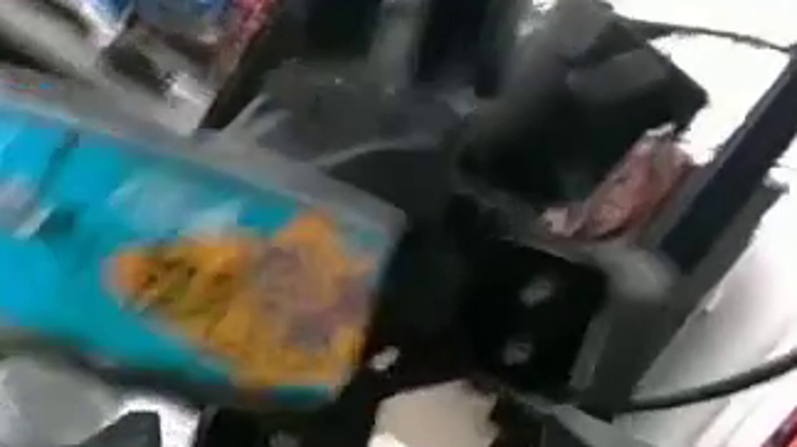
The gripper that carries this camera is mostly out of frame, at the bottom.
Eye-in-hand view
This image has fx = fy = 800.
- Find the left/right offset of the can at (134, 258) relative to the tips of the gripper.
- 3.1 centimeters left
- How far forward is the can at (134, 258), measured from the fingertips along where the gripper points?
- ~1.3 centimeters
